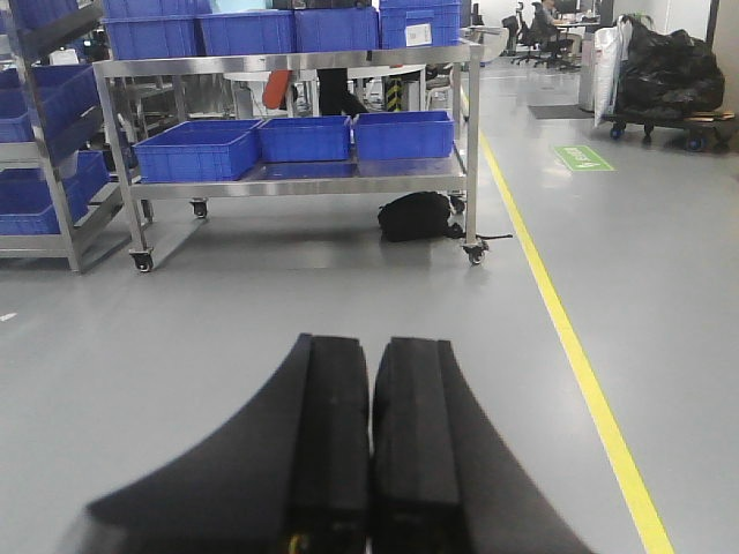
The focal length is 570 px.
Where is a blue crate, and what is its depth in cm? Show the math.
Position in the image: (199, 150)
Edges: (136, 153), (259, 149)
Span in pixels = sqrt((259 - 136)^2 + (153 - 149)^2) = 123 px
True span: about 51.1 cm
Depth = focal length * true span / span in pixels = 570 * 51.1 / 123 = 236.8 cm
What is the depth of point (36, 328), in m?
2.051
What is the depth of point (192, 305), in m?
2.148
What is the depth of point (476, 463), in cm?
8.0
